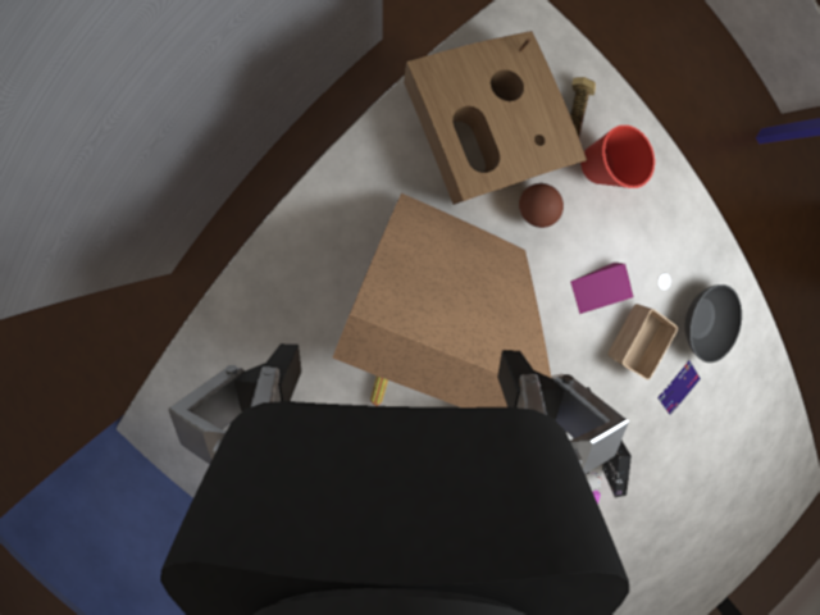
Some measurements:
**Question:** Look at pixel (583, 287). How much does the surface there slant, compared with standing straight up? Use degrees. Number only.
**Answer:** 70

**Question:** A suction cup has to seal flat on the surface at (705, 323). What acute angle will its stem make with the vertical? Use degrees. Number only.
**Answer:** 2

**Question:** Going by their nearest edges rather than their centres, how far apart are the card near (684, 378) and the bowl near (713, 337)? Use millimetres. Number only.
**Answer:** 27

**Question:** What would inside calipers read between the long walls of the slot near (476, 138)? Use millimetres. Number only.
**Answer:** 39

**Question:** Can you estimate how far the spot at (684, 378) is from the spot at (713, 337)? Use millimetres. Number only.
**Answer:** 84

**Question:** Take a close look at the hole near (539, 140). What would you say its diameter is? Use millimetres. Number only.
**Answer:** 14

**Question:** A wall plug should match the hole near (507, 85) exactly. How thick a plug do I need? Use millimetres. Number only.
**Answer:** 41

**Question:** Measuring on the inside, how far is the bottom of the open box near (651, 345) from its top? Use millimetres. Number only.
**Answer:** 41

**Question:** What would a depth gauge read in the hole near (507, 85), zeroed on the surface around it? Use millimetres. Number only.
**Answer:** 65

